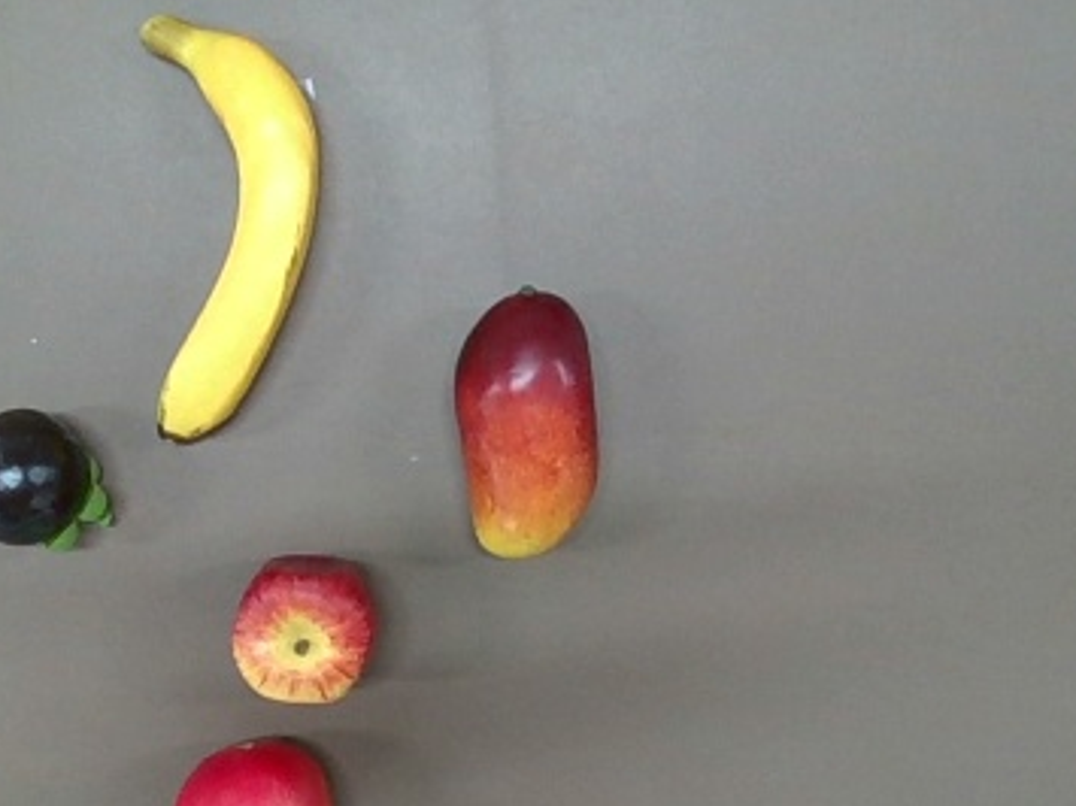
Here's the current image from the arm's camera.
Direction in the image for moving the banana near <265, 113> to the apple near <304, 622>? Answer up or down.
down

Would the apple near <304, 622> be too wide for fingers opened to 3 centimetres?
yes

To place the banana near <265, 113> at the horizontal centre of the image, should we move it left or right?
right

